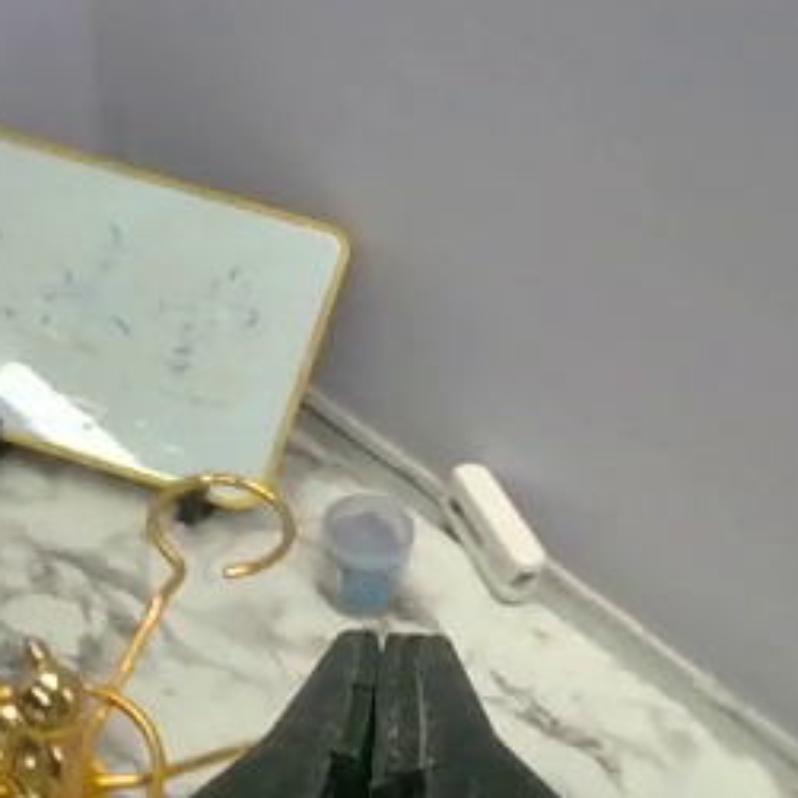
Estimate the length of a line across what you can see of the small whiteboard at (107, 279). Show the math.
Actual size ≈ 20.8 cm
Endpoints: (56, 452), (139, 172)
Size in the image = √((139 − 56)² + (452 − 172)²) = 292 px
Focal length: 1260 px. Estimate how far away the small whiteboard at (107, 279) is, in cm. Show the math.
Distance from the camera = focal length × actual size / size in the image = 1260 × 20.8 / 292 = 89.8 cm
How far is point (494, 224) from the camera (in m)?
0.778
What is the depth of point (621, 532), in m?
0.830
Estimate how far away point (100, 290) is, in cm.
85.6
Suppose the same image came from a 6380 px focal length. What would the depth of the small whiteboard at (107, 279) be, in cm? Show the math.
Distance from the camera = focal length × actual size / size in the image = 6380 × 20.8 / 292 = 454.5 cm
